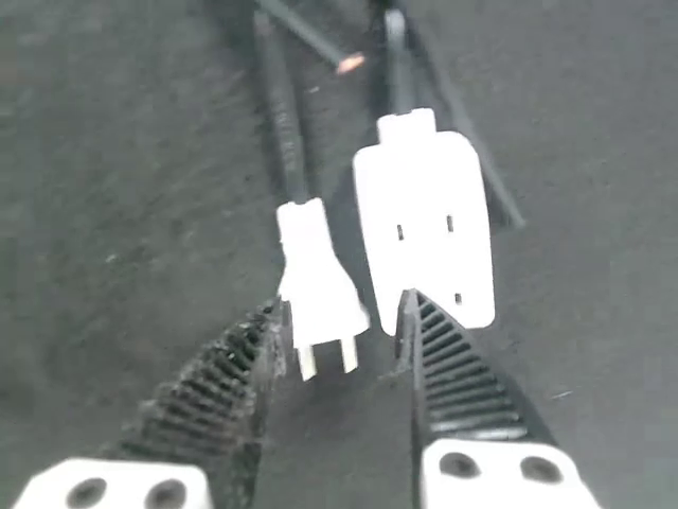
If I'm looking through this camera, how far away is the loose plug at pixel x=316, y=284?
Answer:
It's 5.2 inches away.
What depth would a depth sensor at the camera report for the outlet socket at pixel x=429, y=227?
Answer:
Looks like 5.2 inches.
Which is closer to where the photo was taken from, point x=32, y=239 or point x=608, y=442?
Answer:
Point x=32, y=239 is in front.
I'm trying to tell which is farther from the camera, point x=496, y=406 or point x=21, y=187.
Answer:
The farther one is point x=21, y=187.
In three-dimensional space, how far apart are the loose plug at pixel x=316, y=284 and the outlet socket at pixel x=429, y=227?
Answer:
They're about 1.4 inches apart.
